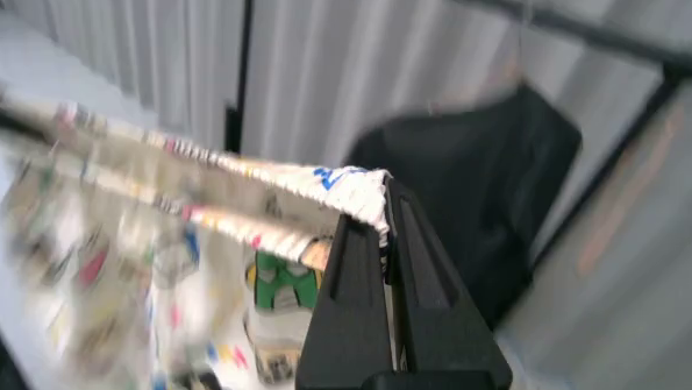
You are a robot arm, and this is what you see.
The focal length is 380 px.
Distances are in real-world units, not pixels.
(1) How far do you reckon the point at (397, 43) is from the point at (325, 37)?
Solution: 0.29 m
(2) Next, the distance between the point at (637, 186) and the point at (206, 52).
Solution: 1.73 m
(3) Am I right that the point at (670, 356) is closer to the camera than the point at (325, 37), or not? Write 1 for yes and 0 for no.
Solution: 1
(4) Assess if the point at (637, 186) is at a larger distance from the camera than the point at (530, 342). Write 1 for yes and 0 for no.
Solution: 0
(5) Which is further into the scene, the point at (284, 12) or the point at (206, 52)?
Solution: the point at (206, 52)
(6) camera to the point at (397, 43) distance pls
Solution: 1.22 m
